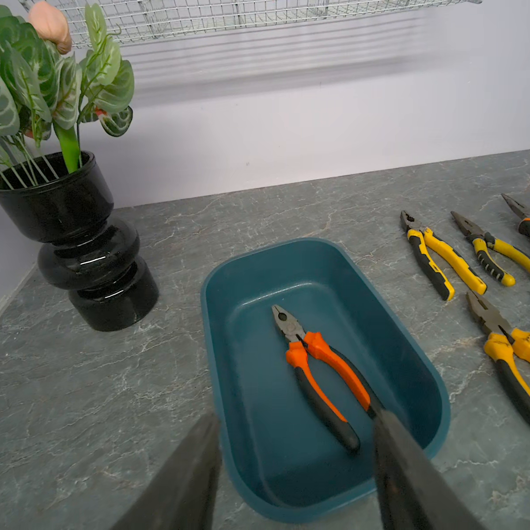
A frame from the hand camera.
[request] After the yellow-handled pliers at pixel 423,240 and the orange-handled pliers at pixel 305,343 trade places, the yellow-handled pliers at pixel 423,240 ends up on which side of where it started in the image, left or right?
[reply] left
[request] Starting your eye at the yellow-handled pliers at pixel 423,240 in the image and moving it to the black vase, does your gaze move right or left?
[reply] left
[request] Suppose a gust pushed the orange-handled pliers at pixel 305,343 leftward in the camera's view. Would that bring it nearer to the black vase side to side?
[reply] yes
